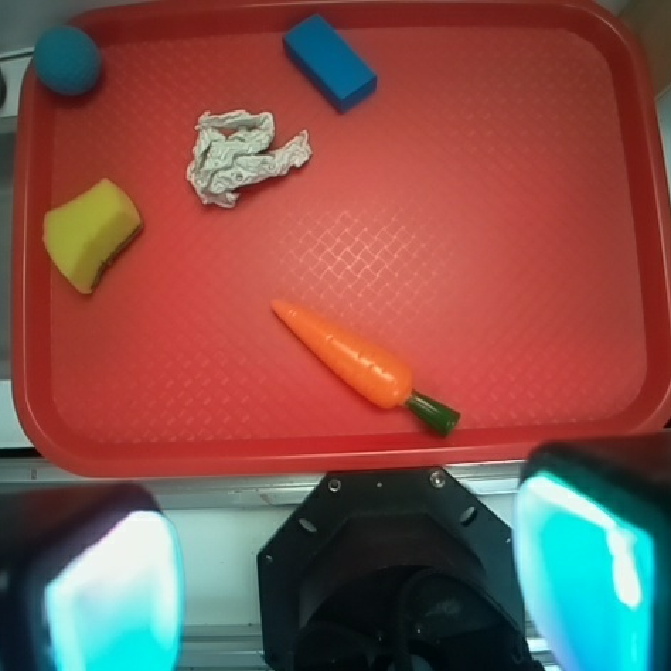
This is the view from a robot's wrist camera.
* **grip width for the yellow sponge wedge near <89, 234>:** 0.058 meters
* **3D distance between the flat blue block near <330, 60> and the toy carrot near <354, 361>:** 0.191 meters
